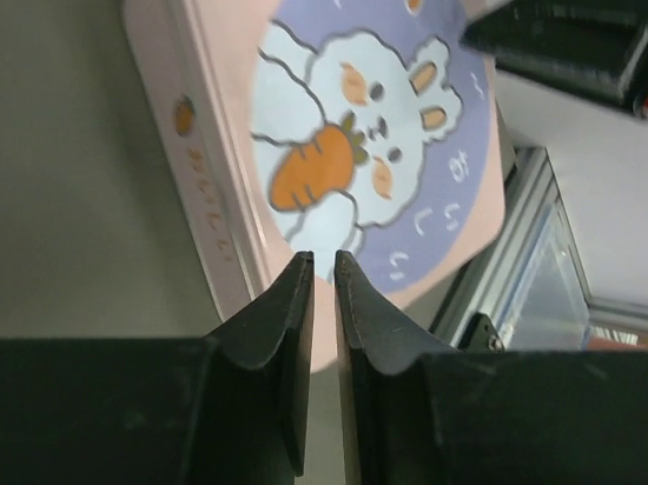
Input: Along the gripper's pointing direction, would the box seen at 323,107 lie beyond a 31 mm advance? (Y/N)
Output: Y
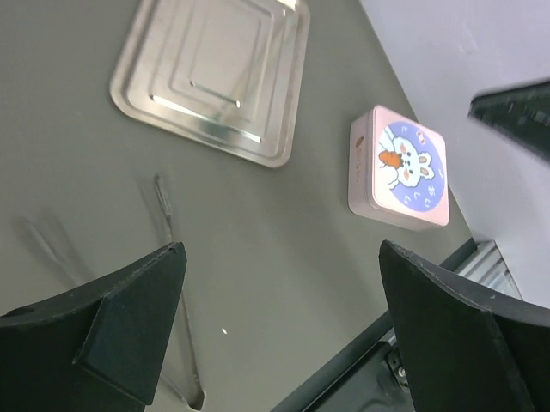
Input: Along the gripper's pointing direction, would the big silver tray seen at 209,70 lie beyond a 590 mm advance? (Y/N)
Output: N
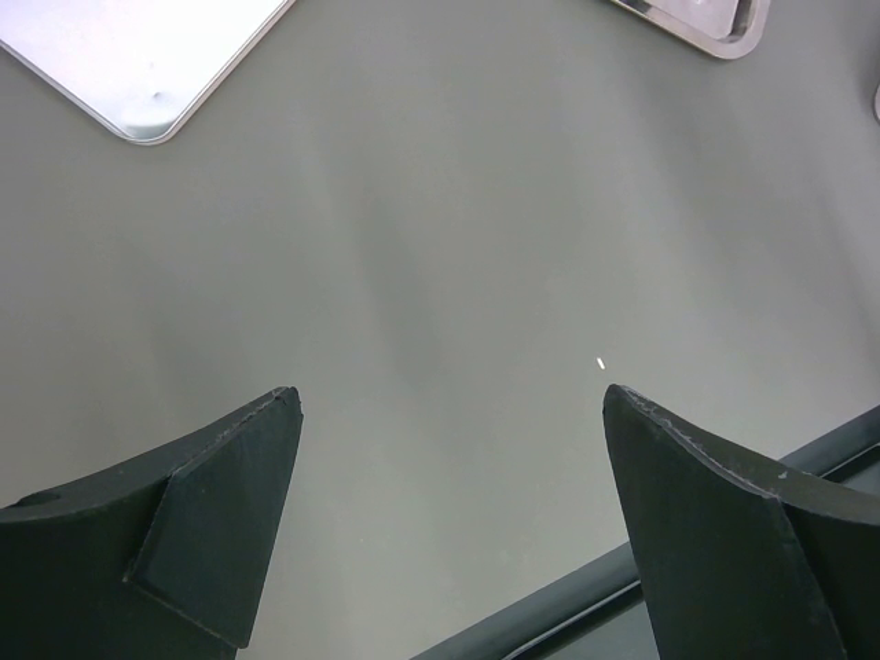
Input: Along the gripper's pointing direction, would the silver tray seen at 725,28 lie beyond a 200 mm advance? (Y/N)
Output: Y
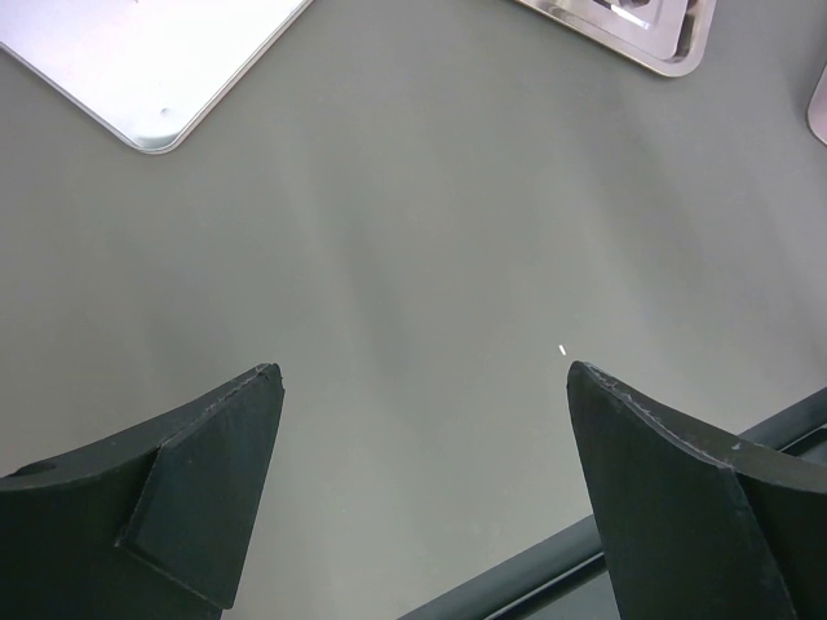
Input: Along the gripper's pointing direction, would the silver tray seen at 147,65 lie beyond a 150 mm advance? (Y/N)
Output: Y
